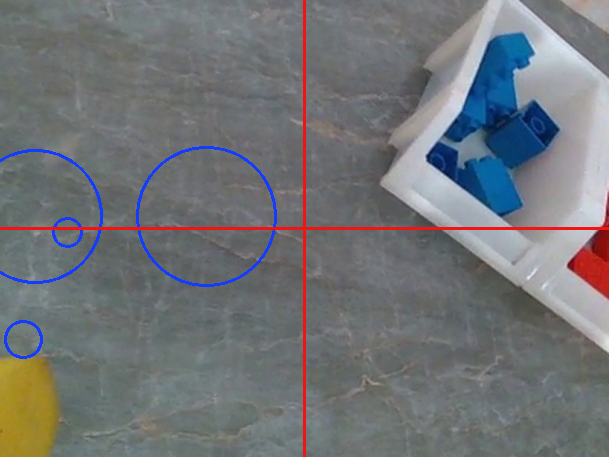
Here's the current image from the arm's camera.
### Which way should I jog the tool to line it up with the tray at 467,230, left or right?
Right.

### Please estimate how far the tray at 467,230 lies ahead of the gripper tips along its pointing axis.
260 mm.

